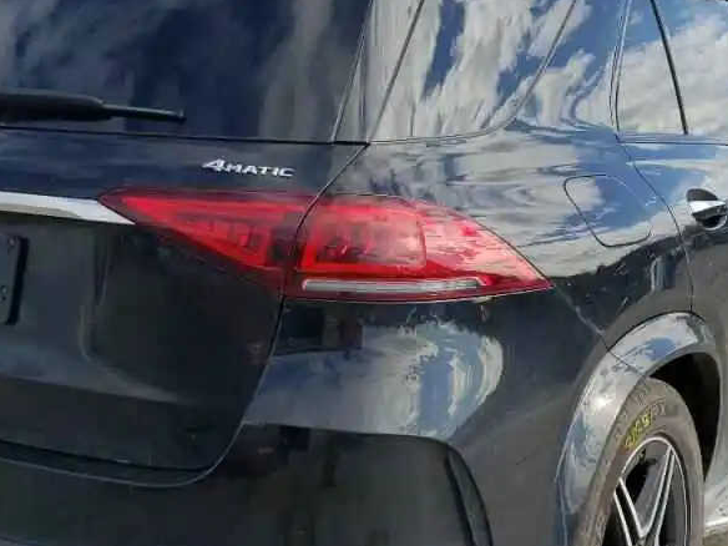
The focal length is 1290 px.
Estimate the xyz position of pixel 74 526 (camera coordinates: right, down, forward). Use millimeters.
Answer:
(-544, 476, 2410)

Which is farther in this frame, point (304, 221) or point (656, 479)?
point (656, 479)

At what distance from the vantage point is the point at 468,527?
235 centimetres

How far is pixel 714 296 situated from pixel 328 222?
1.39 m

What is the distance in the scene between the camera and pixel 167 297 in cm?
238

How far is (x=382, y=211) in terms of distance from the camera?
2.32 meters

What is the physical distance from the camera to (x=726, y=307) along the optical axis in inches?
133

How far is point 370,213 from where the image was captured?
2.31 m

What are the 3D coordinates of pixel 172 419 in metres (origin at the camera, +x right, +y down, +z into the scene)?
(-0.35, 0.27, 2.37)

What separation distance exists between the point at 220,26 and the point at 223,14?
0.10ft

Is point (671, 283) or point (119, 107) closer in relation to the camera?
point (119, 107)

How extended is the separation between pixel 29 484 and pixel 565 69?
4.82ft

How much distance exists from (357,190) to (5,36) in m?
0.99

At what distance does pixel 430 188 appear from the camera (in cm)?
241

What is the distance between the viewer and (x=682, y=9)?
143 inches

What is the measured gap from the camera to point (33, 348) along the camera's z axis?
2509 mm

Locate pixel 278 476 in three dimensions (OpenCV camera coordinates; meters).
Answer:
(-0.15, 0.36, 2.26)

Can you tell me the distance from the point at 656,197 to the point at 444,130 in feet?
2.47

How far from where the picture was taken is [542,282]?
2.52 m

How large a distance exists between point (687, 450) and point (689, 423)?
69 millimetres

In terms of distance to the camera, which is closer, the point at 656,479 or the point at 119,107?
the point at 119,107
